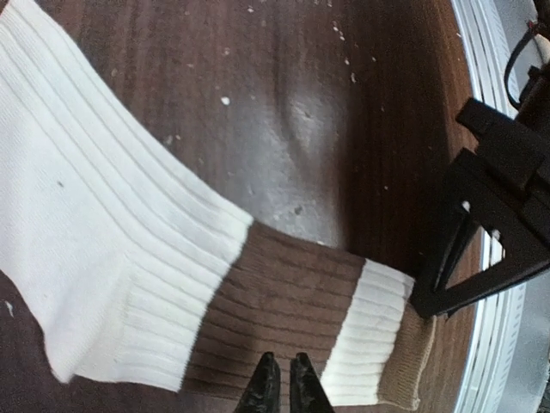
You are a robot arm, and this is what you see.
**In the actual world, pixel (304, 344) is how far from pixel (243, 167)?**
8.2 cm

**Tell me by how much pixel (382, 247) is farther from the camera than pixel (243, 167).**
3.2 cm

**How far does the camera sit from pixel (187, 83)?**
10.0 cm

